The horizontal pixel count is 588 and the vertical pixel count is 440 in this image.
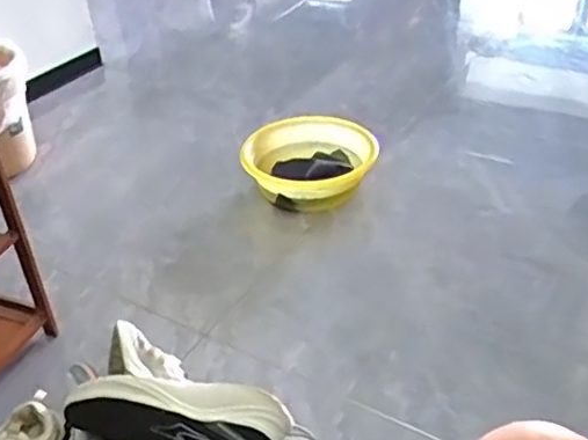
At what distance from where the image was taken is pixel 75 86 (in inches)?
80.91

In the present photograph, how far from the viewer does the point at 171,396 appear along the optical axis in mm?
835

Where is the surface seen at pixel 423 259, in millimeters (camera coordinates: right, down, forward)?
(251, 78, 1348)

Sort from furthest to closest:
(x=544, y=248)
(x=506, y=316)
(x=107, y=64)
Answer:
(x=107, y=64)
(x=544, y=248)
(x=506, y=316)

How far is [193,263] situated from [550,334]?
2.127 feet

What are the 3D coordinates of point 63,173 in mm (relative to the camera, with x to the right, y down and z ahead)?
(-544, -111, 1619)

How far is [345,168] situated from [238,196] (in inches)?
9.50

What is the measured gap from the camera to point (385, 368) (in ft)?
3.730

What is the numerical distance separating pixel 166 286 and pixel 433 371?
0.497 m

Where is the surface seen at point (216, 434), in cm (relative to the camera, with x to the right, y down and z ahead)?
(-9.3, 25.7, 81.8)

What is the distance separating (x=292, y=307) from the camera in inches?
48.16

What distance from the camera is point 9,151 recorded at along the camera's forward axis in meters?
1.555

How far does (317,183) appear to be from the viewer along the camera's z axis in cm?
138.8

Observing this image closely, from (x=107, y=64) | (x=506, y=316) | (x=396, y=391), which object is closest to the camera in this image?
(x=396, y=391)

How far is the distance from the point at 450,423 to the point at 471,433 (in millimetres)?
32

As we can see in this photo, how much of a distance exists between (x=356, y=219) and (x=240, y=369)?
0.489m

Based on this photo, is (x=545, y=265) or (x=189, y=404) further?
(x=545, y=265)

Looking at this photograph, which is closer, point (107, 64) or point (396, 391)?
point (396, 391)

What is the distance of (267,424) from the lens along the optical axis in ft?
2.706

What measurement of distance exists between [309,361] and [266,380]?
0.261 ft

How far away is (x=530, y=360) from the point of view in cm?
116.2

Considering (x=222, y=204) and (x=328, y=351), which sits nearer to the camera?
(x=328, y=351)

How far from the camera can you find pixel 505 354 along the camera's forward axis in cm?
116.8
